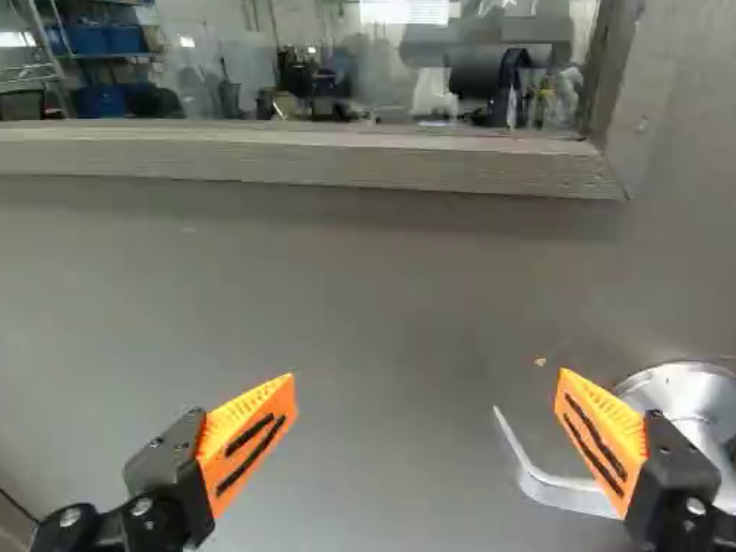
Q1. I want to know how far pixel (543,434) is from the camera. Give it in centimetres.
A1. About 23.9 cm from the camera.

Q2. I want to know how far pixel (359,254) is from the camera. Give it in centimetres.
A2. About 20.9 cm from the camera.

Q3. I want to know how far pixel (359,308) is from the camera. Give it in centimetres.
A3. About 22.7 cm from the camera.

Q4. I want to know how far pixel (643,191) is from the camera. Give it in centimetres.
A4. About 15.0 cm from the camera.

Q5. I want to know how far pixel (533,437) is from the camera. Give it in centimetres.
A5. About 24.3 cm from the camera.

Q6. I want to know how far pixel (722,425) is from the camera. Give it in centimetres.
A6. About 18.2 cm from the camera.

